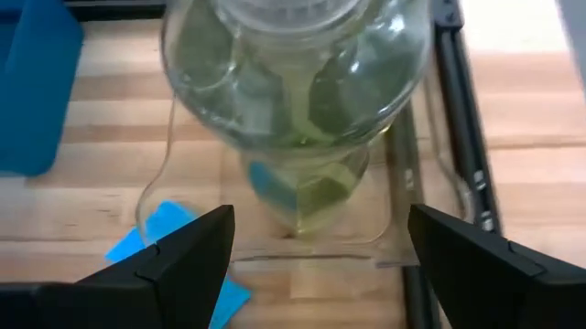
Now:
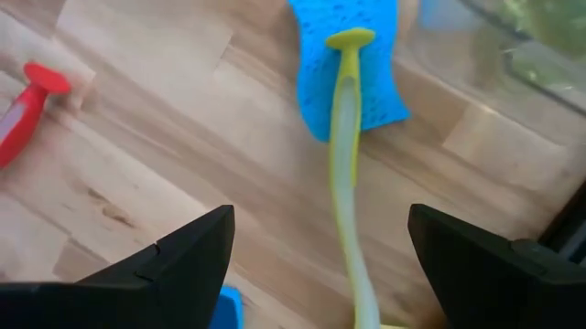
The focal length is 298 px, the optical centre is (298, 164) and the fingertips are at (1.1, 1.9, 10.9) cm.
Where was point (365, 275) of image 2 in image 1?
out of view
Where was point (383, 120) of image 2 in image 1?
[230, 311]
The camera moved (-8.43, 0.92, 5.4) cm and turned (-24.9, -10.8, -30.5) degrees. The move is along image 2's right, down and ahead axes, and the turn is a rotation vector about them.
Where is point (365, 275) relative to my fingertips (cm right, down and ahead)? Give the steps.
In image 1: out of view, so can't triangulate
Depth ≈ 19.3 cm
Right of the camera = (x - centre x) * depth / focal length = (365 - 298) * 19.3 / 298 = 4.3 cm
Down from the camera = (y - centre y) * depth / focal length = (275 - 164) * 19.3 / 298 = 7.2 cm
From the fingertips = (right, down, depth) - fingertips = (4.3, 7.2, 19.3) - (1.1, 1.9, 10.9) = (3.2, 5.3, 8.4) cm
Between the fingers? no
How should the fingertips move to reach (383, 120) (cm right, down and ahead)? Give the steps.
In image 1: (230, 311)
Lens distortion: small
With the camera's turn undone = (230, 311) rotated by (24.9, 10.8, 30.5) degrees = (263, 140)
Parallax in x = 263 - 383 = -120 px
Pixels from centre = 263 - 298 = -35 px
Depth = (focal length * move right - pixels from centre * move ahead) / parallax = (298 * (-8.43) - (-35) * 5.4) / (-120) = (-2512.14 - (-189)) / (-120) = -2323.14 / (-120) = 19.4 cm
Right of the camera = (x - centre x) * depth / focal length = (383 - 298) * 19.4 / 298 = 5.5 cm
Down from the camera = (y - centre y) * depth / focal length = (120 - 164) * 19.4 / 298 = -2.9 cm
From the fingertips = (right, down, depth) - fingertips = (5.5, -2.9, 19.4) - (1.1, 1.9, 10.9) = (4.4, -4.8, 8.5) cm
Between the fingers? no
